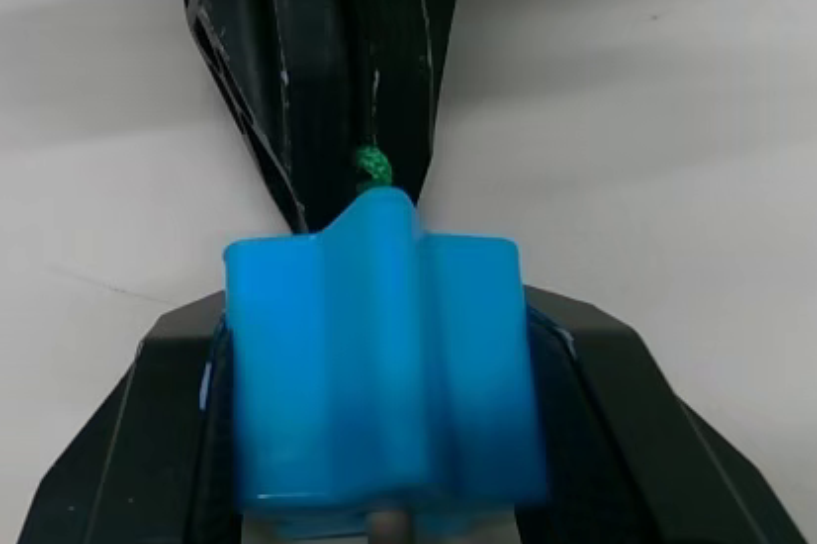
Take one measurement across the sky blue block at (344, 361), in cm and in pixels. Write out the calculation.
Real size ≈ 2.9 cm
Edges: (236, 368), (526, 350)
Size in pixels = sqrt((526 - 236)^2 + (368 - 350)^2) = 291 px
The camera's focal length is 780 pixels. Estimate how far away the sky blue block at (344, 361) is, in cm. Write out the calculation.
Depth = focal length * real size / size in pixels = 780 * 2.9 / 291 = 7.8 cm
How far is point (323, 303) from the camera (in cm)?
7.9
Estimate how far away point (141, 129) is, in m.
0.112
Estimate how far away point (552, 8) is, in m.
0.120
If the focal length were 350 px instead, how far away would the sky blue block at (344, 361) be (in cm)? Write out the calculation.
Depth = focal length * real size / size in pixels = 350 * 2.9 / 291 = 3.5 cm
